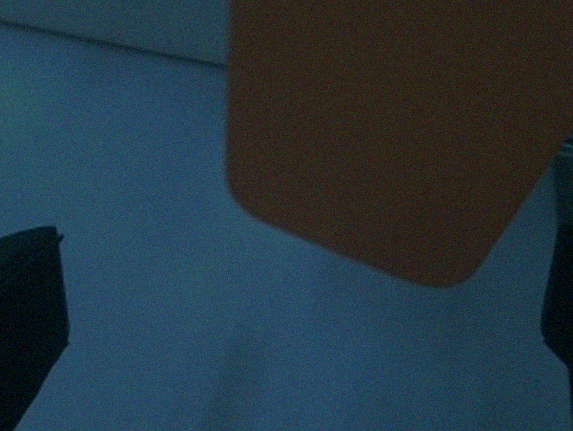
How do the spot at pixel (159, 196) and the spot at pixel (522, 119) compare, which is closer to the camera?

The spot at pixel (522, 119) is closer.

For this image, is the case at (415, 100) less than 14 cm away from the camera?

Yes.

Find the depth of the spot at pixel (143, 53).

Maybe 30.9 cm.

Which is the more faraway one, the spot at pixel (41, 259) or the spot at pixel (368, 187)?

I think the spot at pixel (368, 187).

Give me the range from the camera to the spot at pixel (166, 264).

About 21.8 cm from the camera.

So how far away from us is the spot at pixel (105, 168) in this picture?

24.8 cm, roughly.

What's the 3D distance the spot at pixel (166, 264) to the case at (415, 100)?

Roughly 14.4 cm.

